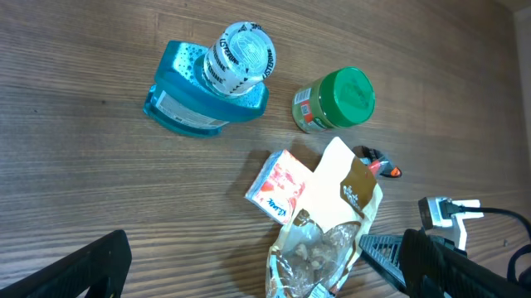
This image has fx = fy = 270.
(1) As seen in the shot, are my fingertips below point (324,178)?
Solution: Yes
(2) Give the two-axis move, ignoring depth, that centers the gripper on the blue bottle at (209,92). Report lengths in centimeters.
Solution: 3.3 cm left and 3.2 cm up
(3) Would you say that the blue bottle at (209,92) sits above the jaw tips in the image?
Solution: Yes
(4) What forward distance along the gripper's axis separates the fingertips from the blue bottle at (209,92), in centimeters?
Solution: 8.9 cm
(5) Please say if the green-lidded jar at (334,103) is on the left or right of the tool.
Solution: Right
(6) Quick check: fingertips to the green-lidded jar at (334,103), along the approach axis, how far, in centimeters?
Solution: 21.1 cm
